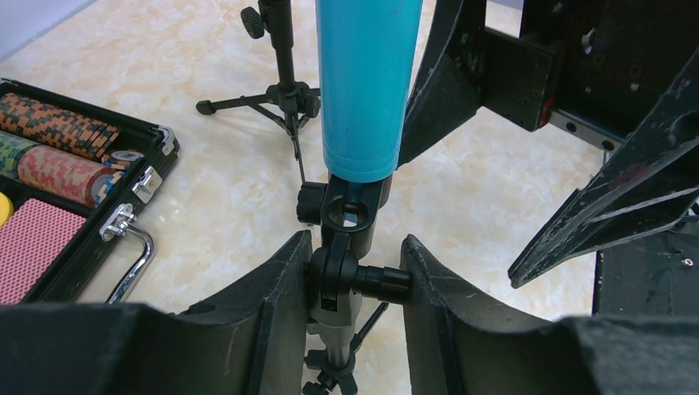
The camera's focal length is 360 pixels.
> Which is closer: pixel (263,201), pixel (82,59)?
Pixel (263,201)
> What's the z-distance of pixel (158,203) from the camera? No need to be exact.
14 in
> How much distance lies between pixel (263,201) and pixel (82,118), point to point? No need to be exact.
8 in
